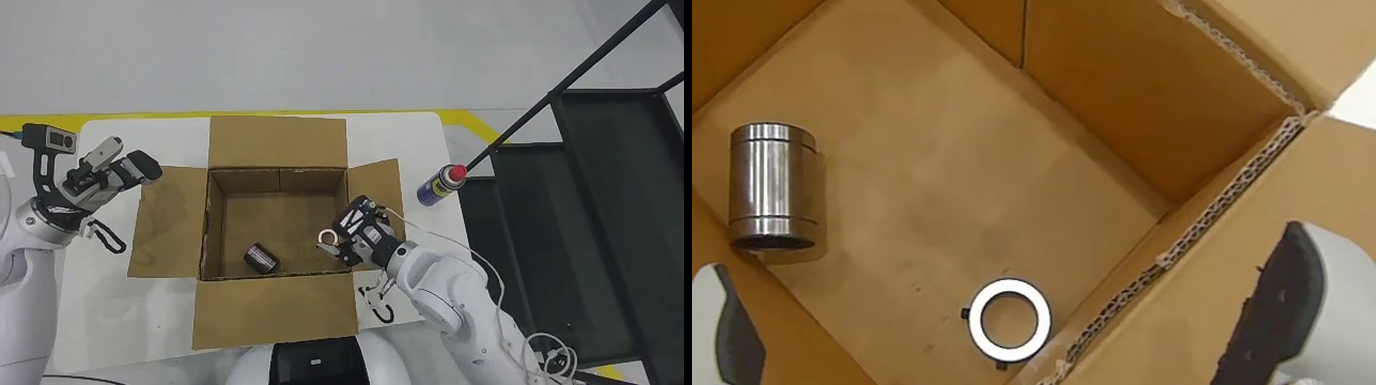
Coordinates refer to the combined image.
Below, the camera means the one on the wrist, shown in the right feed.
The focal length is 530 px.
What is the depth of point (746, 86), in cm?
37.5
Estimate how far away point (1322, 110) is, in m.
0.199
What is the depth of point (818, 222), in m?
0.333
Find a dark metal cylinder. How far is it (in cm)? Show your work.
Position in the image: (773, 185)
Edge pixels: (730, 187), (813, 187)
Apparent size = 813 - 730 = 83 px
Real size ≈ 4.7 cm
Distance = focal length · real size / apparent size = 530 · 4.7 / 83 = 30.0 cm
